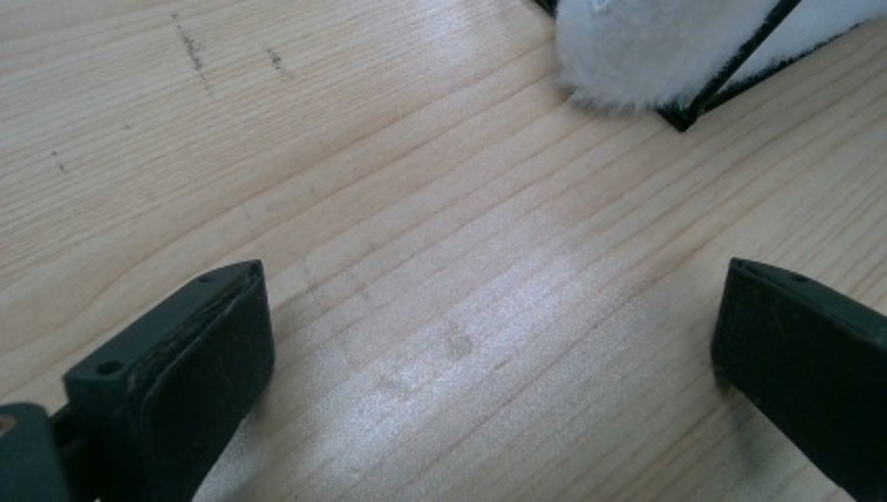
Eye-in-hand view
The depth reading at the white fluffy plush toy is 11.2 cm.
